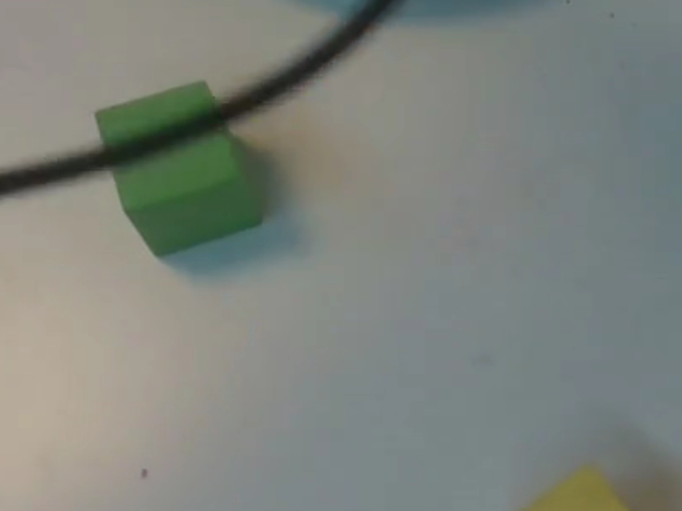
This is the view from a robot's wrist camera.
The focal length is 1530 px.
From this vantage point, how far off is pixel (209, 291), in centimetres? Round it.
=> 50 cm
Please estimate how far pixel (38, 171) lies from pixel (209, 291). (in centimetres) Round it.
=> 7 cm
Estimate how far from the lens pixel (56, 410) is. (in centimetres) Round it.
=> 49 cm
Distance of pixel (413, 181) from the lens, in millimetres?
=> 507 mm
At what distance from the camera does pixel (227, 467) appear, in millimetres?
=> 476 mm
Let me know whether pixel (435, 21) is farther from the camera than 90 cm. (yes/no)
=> No
